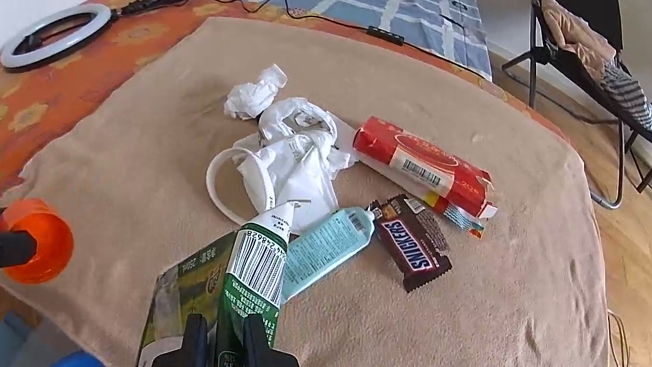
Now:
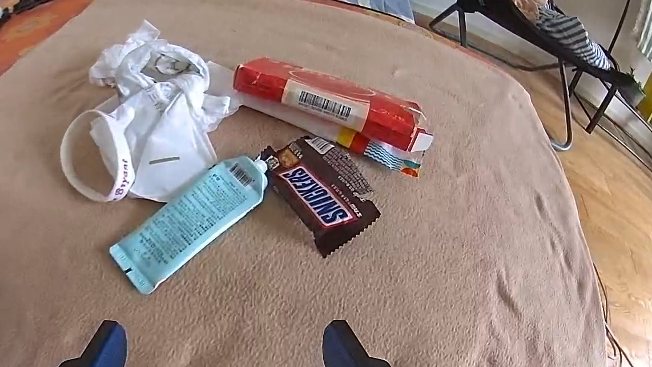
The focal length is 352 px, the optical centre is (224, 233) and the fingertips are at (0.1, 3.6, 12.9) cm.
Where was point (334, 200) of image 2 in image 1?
[421, 252]
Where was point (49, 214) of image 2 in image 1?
[196, 229]
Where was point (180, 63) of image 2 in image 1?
[314, 120]
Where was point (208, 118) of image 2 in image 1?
[331, 168]
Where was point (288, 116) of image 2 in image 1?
[391, 175]
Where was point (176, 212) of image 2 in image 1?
[307, 244]
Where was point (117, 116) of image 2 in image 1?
[261, 156]
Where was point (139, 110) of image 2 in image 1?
[280, 155]
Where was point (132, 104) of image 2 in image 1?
[274, 149]
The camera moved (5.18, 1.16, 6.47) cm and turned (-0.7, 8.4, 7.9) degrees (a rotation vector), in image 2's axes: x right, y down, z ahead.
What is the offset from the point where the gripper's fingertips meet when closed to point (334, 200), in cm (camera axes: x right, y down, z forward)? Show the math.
In image 1: (421, 252)
Lens distortion: noticeable, but triangulation still works here
Corrected for the turn = (421, 252) rotated by (0.7, -8.4, -7.9) degrees = (358, 225)
Parallax in y = 225 - 200 = 25 px
Pixels from centre = 225 - 233 = -8 px
Depth = (focal length * move down - pixels from centre * move ahead) / parallax = (352 * 1.16 - (-8) * 6.47) / 25 = (408.32 - (-51.76)) / 25 = 460.08 / 25 = 18.4 cm
Right of the camera ≈ 6.0 cm
Down from the camera ≈ -1.8 cm
Offset = (right, down, depth) - fingertips = (6.0, -1.8, 18.4) - (0.1, 3.6, 12.9) = (5.9, -5.4, 5.5) cm
Would closing now pinch that exact spot? no
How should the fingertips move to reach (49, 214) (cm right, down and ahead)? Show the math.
In image 1: (196, 229)
Lens distortion: too large to triangulate
Depth by eye ≈ 21.4 cm
Right of the camera ≈ -11.6 cm
Down from the camera ≈ -1.3 cm
Offset = (right, down, depth) - fingertips = (-11.6, -1.3, 21.4) - (0.1, 3.6, 12.9) = (-11.7, -4.9, 8.5) cm
Would closing now pinch that exact spot? no
